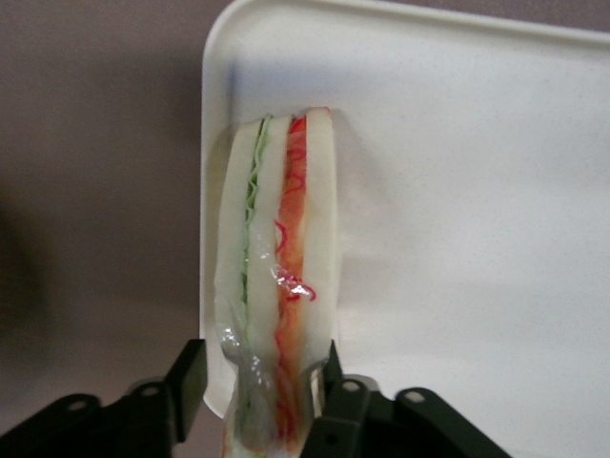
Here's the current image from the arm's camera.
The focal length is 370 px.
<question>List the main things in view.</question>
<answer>sandwich, white tray, black gripper fingers, brownish-grey surface</answer>
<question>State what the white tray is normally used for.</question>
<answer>holding or carrying items</answer>
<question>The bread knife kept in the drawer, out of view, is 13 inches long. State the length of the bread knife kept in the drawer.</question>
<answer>The bread knife is 13 inches long.</answer>
<question>what is the distance from camera to the surface at (320, 30) minus the distance to the surface at (313, 412)
[centimeters]</question>
<answer>3.0</answer>
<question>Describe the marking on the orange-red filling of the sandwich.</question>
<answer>thin, curly red lines</answer>
